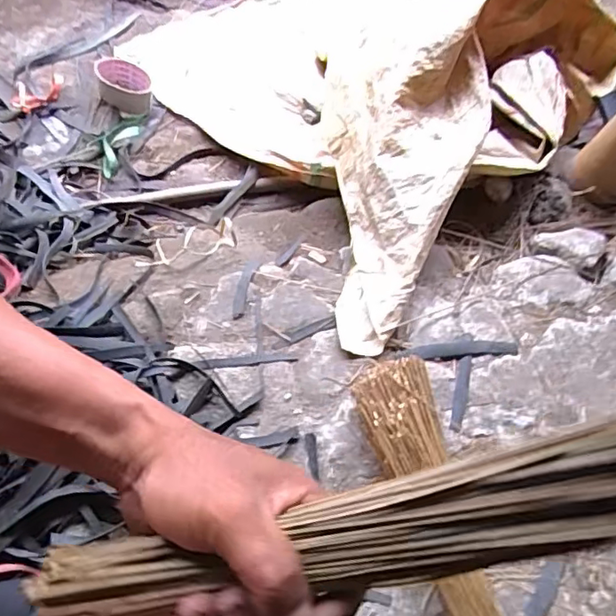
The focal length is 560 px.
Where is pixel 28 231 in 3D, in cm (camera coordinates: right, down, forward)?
(-35.9, -9.7, 71.4)

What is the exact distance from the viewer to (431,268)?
72.7cm

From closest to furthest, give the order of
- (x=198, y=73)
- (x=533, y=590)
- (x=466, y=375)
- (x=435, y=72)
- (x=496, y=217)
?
(x=533, y=590), (x=466, y=375), (x=435, y=72), (x=496, y=217), (x=198, y=73)

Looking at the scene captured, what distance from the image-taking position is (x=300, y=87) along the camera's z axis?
94.6 centimetres

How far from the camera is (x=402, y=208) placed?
0.671 m

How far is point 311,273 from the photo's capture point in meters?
0.697

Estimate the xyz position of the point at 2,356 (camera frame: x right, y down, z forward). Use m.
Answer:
(-0.155, 0.025, 0.278)

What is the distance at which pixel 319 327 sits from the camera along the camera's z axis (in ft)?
2.145

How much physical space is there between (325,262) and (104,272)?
0.916 ft

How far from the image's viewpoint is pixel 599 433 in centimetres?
23.5

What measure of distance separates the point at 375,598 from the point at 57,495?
322 millimetres

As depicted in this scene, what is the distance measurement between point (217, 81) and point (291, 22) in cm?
17.2

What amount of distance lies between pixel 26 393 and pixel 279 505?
5.45 inches

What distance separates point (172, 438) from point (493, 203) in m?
0.670

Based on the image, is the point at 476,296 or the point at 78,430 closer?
the point at 78,430

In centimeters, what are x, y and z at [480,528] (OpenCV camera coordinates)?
(7.4, 9.5, 24.2)

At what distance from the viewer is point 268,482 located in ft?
0.894

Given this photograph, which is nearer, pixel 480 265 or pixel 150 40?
pixel 480 265

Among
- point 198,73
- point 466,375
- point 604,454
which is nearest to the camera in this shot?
point 604,454

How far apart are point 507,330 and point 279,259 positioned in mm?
292

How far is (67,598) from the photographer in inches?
10.40

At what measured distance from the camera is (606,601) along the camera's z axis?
557 millimetres

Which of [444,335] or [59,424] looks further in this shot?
[444,335]
